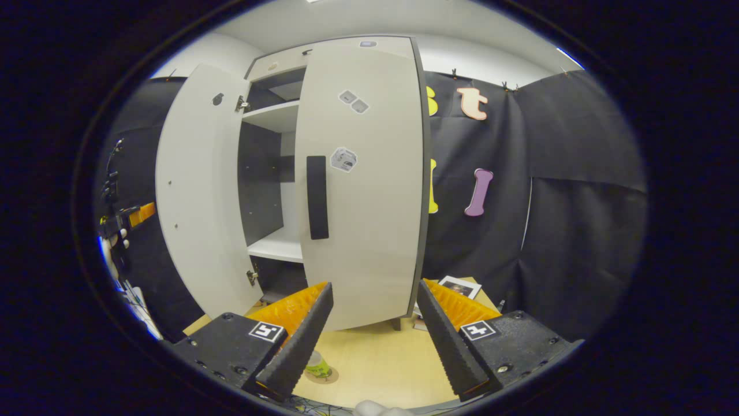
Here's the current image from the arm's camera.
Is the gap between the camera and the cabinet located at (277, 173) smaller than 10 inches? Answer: No
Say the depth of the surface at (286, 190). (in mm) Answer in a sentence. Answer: From where the picture was taken, the surface at (286, 190) is about 713 millimetres away.
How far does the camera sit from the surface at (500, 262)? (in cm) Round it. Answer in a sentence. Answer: The z-distance from the camera to the surface at (500, 262) is 96 centimetres.
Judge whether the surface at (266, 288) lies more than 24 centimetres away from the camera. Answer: Yes
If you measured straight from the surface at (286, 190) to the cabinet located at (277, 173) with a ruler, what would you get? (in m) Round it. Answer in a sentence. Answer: Measured in 3D, the distance from the surface at (286, 190) to the cabinet located at (277, 173) is 0.09 metres.
